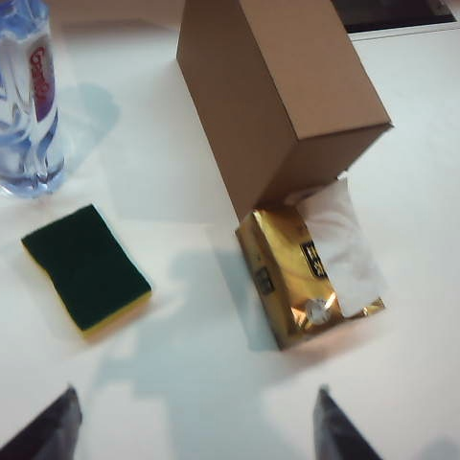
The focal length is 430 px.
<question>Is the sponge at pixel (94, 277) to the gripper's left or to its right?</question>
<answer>left</answer>
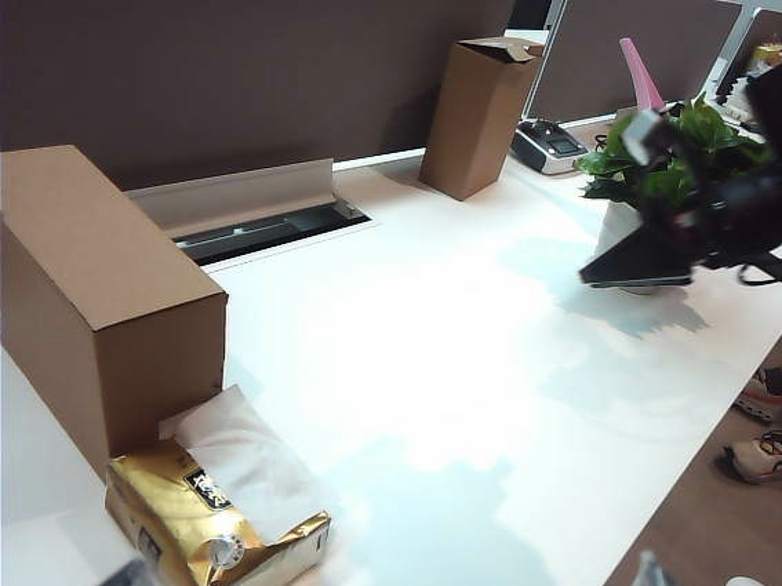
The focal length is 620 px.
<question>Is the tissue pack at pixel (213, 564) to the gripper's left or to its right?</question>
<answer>left</answer>
